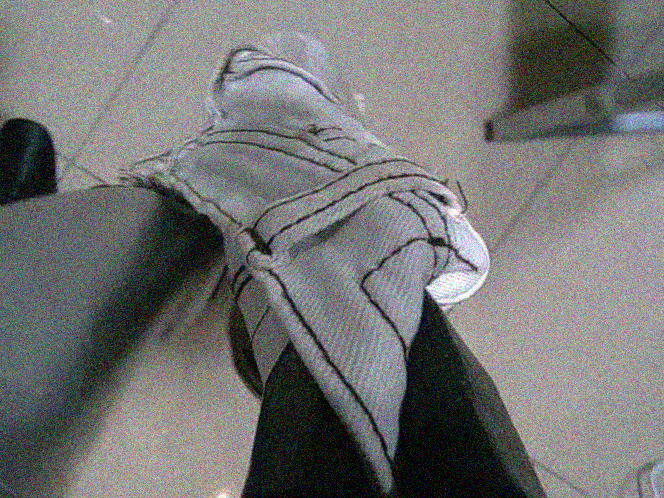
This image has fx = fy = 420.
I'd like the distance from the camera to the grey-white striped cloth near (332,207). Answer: 75 millimetres.
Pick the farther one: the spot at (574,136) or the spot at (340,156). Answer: The spot at (574,136).
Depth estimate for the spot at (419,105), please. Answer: 588 millimetres.
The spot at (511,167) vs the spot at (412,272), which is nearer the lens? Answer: The spot at (412,272).
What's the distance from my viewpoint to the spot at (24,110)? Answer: 536 millimetres.
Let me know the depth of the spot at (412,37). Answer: 569 millimetres.
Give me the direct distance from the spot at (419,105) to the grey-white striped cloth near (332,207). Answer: 562 millimetres.
